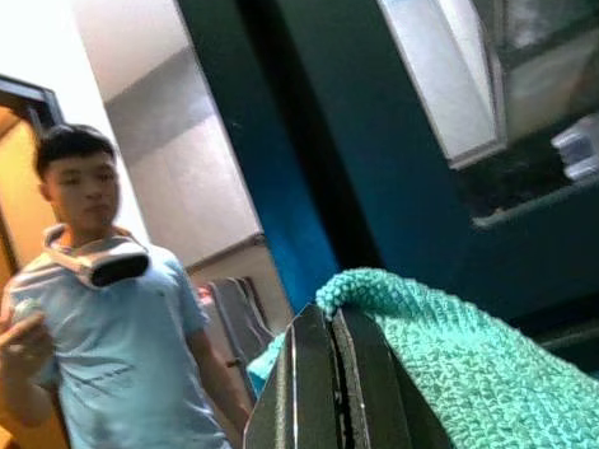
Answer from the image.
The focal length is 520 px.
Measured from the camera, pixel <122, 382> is 104.0 centimeters away.
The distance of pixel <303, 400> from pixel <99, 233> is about 111.7 centimeters.
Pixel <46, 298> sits 104.0 centimeters from the camera.
